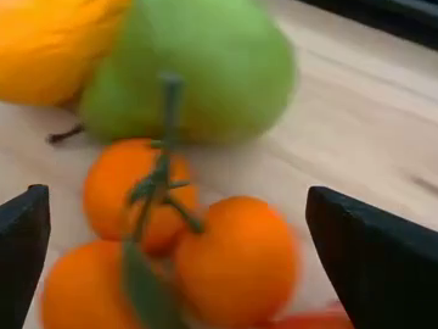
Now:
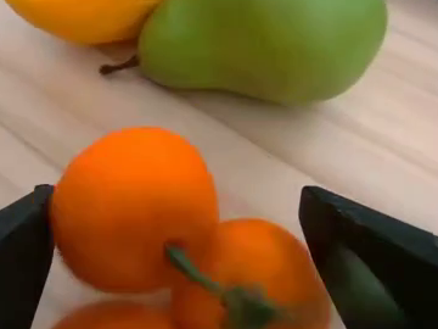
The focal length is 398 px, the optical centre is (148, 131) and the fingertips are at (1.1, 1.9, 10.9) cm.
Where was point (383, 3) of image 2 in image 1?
[289, 50]
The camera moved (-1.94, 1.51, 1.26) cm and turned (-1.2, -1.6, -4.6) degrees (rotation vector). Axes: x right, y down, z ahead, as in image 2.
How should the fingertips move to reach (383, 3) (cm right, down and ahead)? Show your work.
Match in image 1: (289, 50)
Lens distortion: small
Corrected for the turn = (289, 50) rotated by (1.2, 1.6, 4.6) degrees = (309, 53)
Shift in x = 309 - 383 = -74 px
Pixels from centre = 309 - 148 = 161 px
Depth = (focal length * move right - pixels from centre * move ahead) / shift = (398 * (-1.94) - 161 * 1.26) / (-74) = (-772.12 - 202.86) / (-74) = -974.98 / (-74) = 13.2 cm
Right of the camera = (x - centre x) * depth / focal length = (383 - 148) * 13.2 / 398 = 7.8 cm
Down from the camera = (y - centre y) * depth / focal length = (3 - 131) * 13.2 / 398 = -4.2 cm
Offset = (right, down, depth) - fingertips = (7.8, -4.2, 13.2) - (1.1, 1.9, 10.9) = (6.7, -6.1, 2.3) cm
Between the fingers? no
